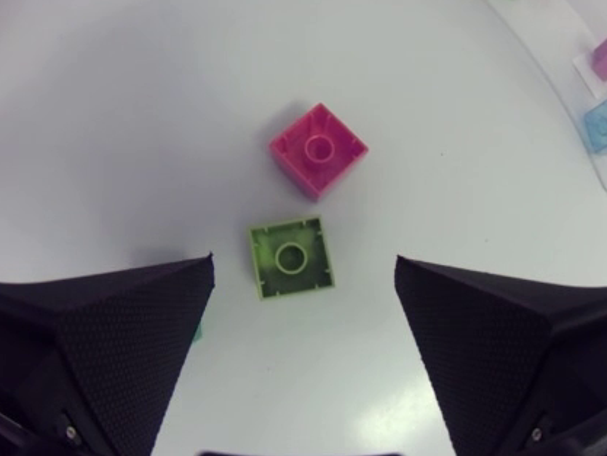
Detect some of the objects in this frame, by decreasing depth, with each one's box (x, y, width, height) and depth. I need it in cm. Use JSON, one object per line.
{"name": "pink toy block", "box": [269, 103, 99, 98], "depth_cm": 15.2}
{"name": "green toy block", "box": [249, 217, 84, 82], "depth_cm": 13.8}

